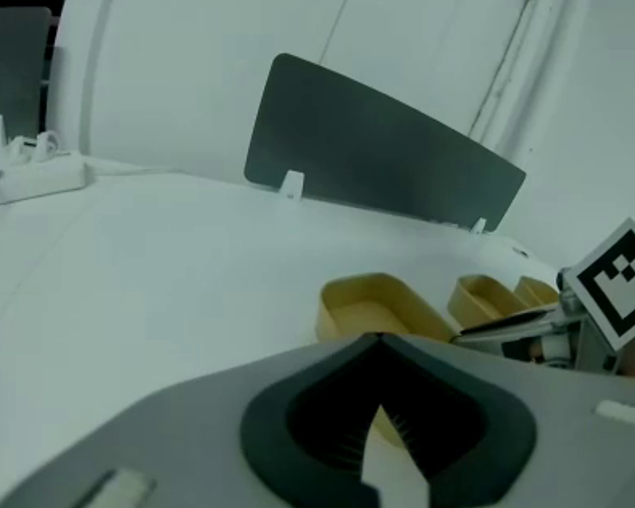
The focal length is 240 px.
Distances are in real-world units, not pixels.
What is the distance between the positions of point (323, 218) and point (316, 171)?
95 millimetres

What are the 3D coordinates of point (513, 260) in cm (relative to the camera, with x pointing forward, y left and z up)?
(57.1, -56.7, -3.9)

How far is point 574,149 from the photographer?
1.660 feet

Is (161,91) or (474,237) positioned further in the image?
(474,237)

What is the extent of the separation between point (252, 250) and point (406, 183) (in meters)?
0.381

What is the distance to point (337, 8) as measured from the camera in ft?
1.165

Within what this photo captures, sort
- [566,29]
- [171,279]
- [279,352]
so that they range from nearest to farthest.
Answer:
[279,352] < [171,279] < [566,29]

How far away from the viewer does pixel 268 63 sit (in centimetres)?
41.3

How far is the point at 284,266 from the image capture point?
317 mm

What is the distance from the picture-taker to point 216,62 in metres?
0.392

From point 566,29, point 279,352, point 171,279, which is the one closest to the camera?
point 279,352

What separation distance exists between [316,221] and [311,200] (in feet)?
0.299

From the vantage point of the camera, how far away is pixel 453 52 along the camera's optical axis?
1.425 ft

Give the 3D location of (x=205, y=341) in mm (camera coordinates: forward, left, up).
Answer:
(209, 98, -76)

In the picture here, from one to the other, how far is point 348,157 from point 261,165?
168 mm

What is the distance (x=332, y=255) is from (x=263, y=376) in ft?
0.974

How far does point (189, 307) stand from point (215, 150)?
396mm

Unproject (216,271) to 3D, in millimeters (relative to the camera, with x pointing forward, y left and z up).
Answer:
(277, 113, -21)

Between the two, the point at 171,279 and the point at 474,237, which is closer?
the point at 171,279

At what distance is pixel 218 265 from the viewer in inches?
11.27

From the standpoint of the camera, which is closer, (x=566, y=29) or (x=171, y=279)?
(x=171, y=279)

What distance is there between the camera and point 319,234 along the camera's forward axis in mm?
404

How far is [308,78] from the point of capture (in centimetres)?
34.8
